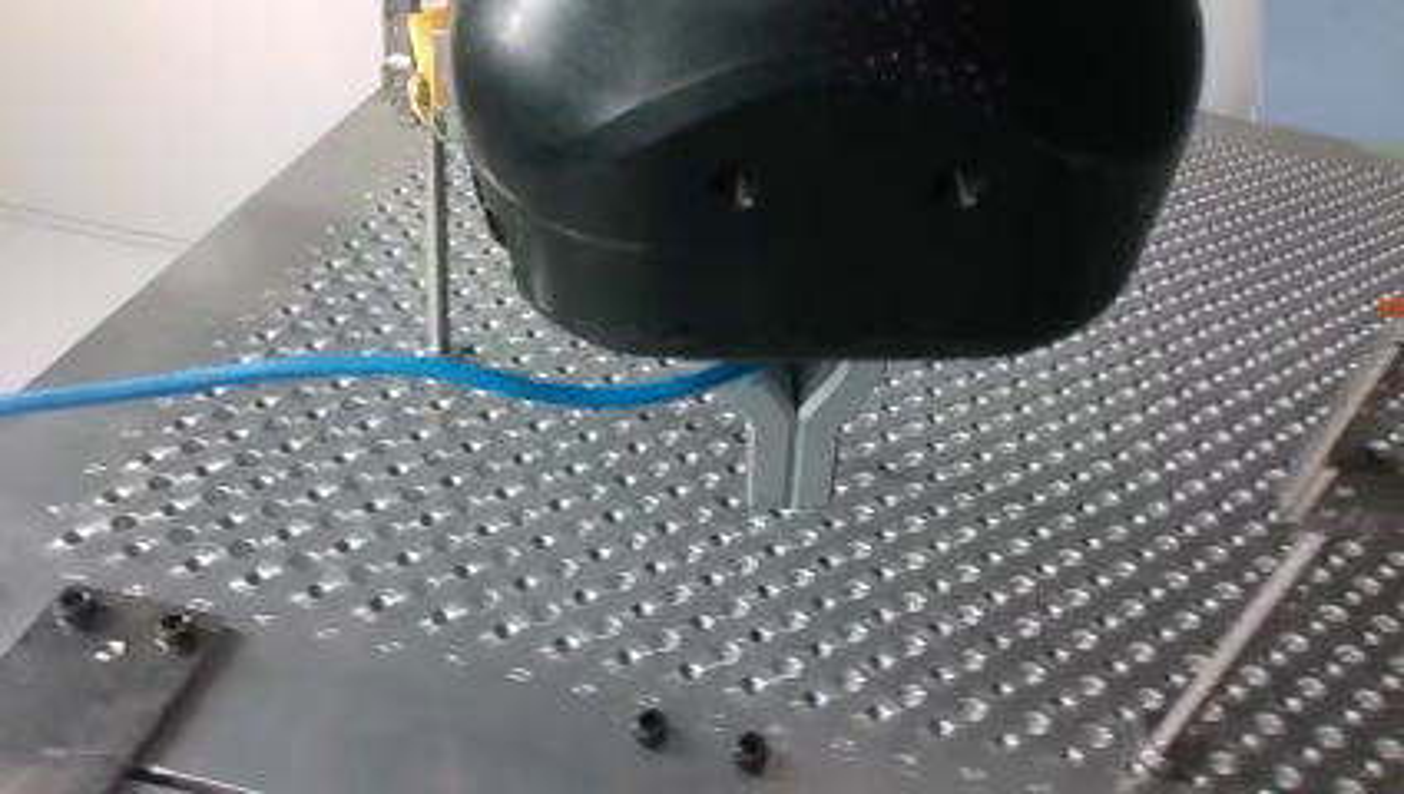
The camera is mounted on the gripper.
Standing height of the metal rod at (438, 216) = 93 mm
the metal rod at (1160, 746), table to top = 98 mm
